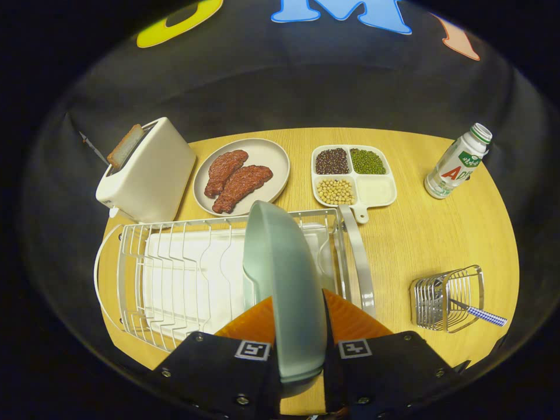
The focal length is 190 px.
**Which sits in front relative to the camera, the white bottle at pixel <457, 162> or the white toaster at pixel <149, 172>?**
The white bottle.

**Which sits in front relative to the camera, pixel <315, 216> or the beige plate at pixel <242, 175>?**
Pixel <315, 216>.

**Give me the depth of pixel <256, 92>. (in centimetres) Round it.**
41 centimetres.

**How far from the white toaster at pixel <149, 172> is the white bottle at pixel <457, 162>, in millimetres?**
513 millimetres.

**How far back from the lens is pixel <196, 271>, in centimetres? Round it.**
29 centimetres.

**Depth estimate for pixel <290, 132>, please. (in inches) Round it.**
17 inches.

